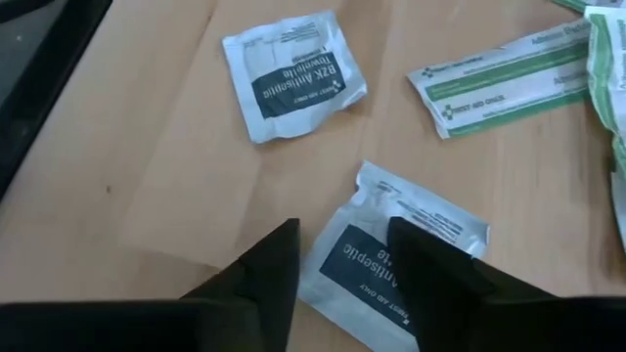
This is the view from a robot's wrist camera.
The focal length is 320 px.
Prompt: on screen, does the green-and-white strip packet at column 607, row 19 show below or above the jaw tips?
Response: above

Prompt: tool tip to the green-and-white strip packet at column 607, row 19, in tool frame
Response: 8.7 cm right; 6.8 cm up; 2.2 cm forward

